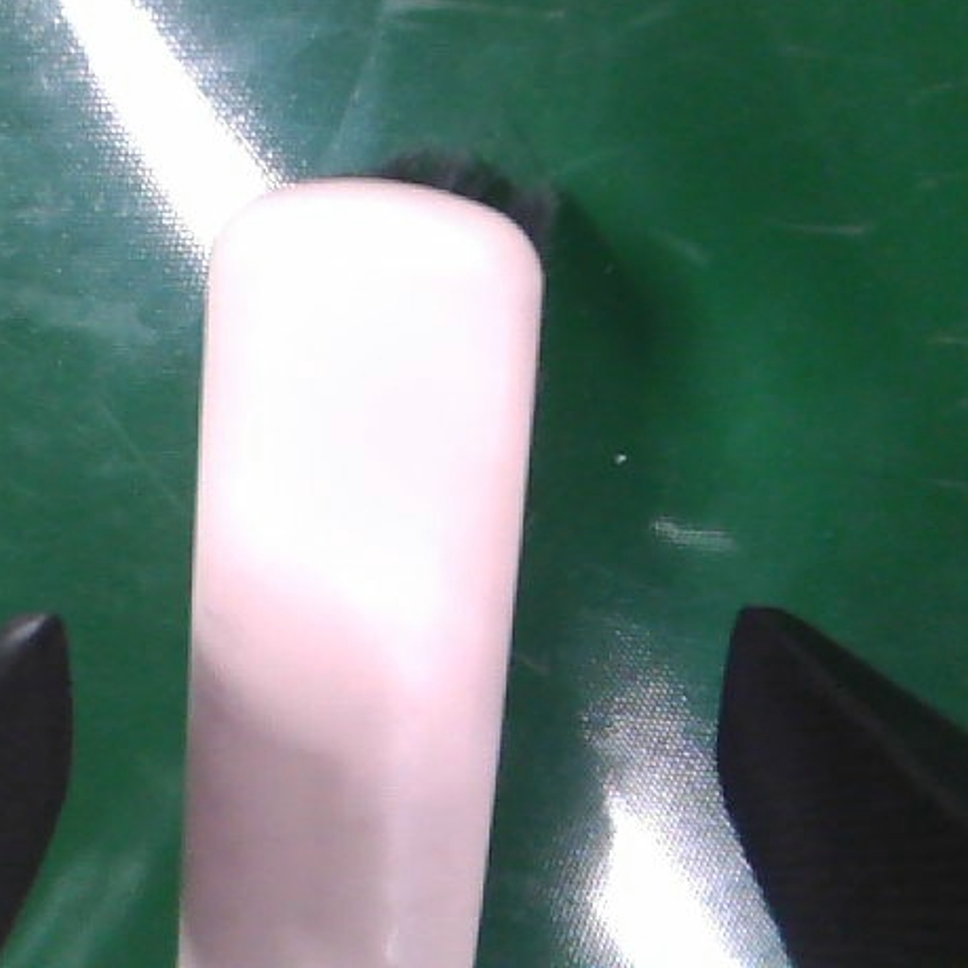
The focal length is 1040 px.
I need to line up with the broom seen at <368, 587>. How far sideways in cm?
0.3 centimetres left
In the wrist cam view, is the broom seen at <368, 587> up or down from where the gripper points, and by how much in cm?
1.2 centimetres up
